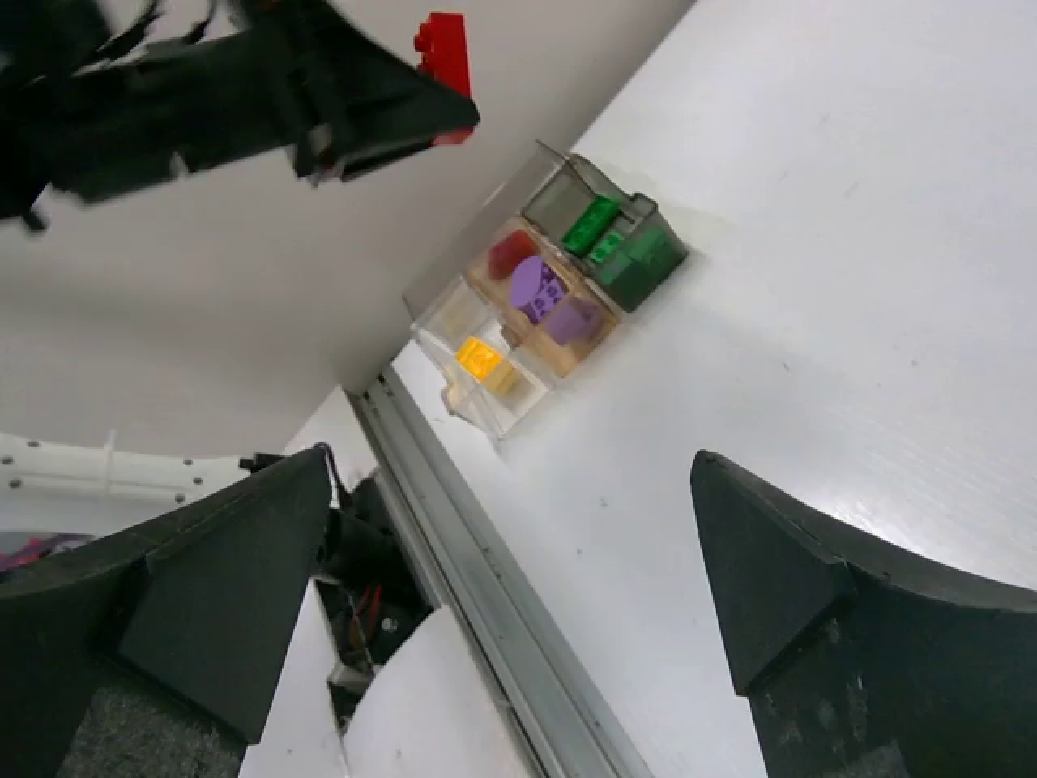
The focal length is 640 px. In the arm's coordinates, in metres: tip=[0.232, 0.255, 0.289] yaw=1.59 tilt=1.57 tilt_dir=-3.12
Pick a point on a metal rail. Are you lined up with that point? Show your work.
Metal rail: at (472, 568)
Where the gripper would land if lowered vertically: (860, 704)
Error right in the image ≈ -0.269 m
Error up in the image ≈ 0.144 m
Image right, in the arm's axes = (cos(yaw), sin(yaw)) = (cos(1.59), sin(1.59)) = (-0.019, 1.000)
Image up, in the arm's axes = (-sin(yaw), cos(yaw)) = (-1.000, -0.019)
Move = error right × image right + error up × image up = -0.269 × (-0.019, 1.000) + 0.144 × (-1.000, -0.019) = (-0.139, -0.272) m
Goal = tip + move = (0.232, 0.255) + (-0.139, -0.272) = (0.093, -0.017) m
Distance to move = √((-0.139)² + (-0.272)²) = 0.305 m
Lined up (within 0.02 m)? 0.305 ≥ 0.02, so no
